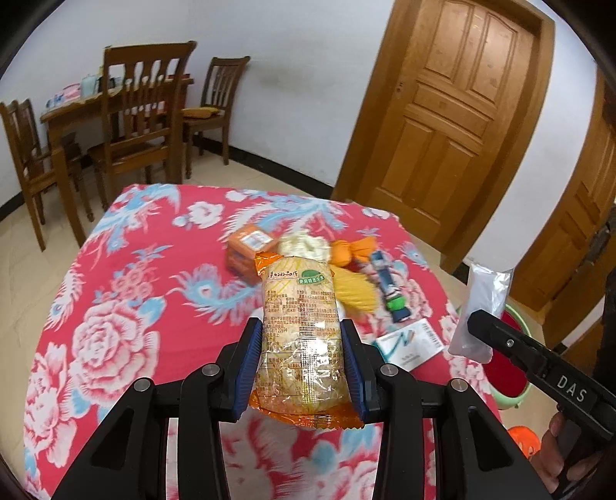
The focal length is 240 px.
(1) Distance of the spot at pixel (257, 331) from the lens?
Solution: That's 11.0 centimetres.
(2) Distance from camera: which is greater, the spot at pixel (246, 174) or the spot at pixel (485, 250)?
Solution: Probably the spot at pixel (246, 174).
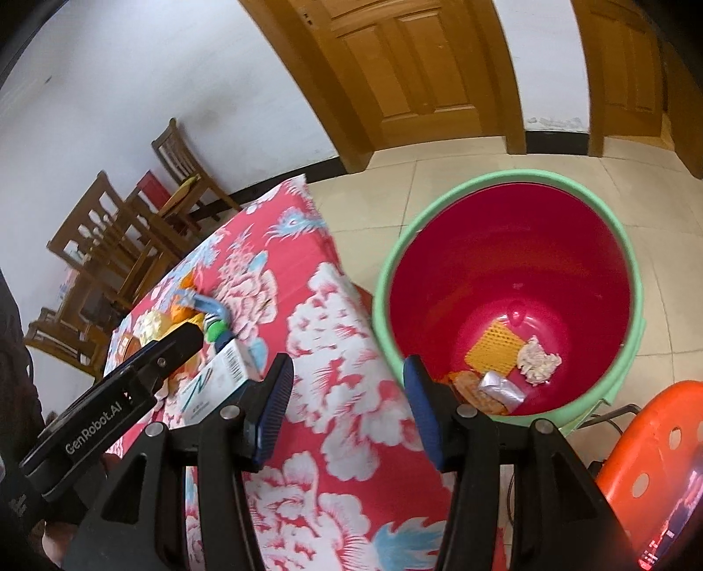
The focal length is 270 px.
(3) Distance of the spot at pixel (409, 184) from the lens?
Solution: That's 117.9 centimetres.
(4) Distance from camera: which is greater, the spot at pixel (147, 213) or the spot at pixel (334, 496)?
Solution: Probably the spot at pixel (147, 213).
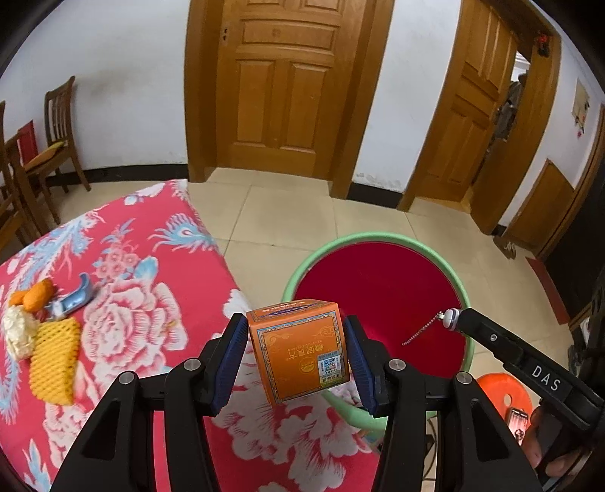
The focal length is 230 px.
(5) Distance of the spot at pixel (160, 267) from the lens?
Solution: That's 21.2 centimetres.
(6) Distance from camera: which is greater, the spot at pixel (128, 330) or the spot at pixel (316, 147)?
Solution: Probably the spot at pixel (316, 147).
